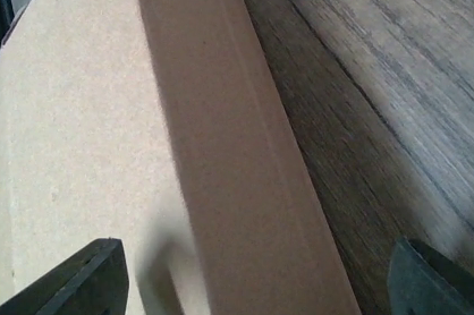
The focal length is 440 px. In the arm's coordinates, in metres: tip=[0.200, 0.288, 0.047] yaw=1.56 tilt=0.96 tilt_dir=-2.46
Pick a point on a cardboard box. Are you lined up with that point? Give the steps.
Cardboard box: at (137, 128)
Going straight down, the gripper lands at: (258, 264)
Offset right in the image ≈ -0.026 m
Offset up in the image ≈ 0.032 m
Image right, in the arm's axes = (cos(yaw), sin(yaw)) = (cos(1.56), sin(1.56)) = (0.011, 1.000)
Image up, in the arm's axes = (-sin(yaw), cos(yaw)) = (-1.000, 0.011)
Move = offset right * image right + offset up * image up = -0.026 * (0.011, 1.000) + 0.032 * (-1.000, 0.011) = (-0.032, -0.026) m
Goal = tip + move = (0.200, 0.288) + (-0.032, -0.026) = (0.168, 0.262) m
Length of the move = sqrt((-0.032)^2 + (-0.026)^2) = 0.041 m
Lined up (within 0.02 m)? 0.041 >= 0.02, so no
